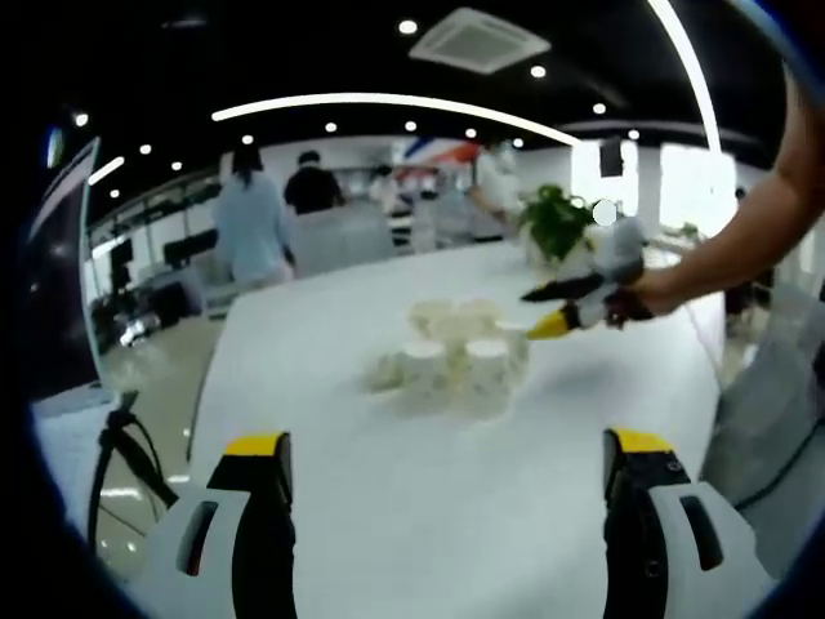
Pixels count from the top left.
[request] Compare the depth of the plant seen at (557, 219) and the cup seen at (487, 360); which is closer to the camera?
[reply] The cup
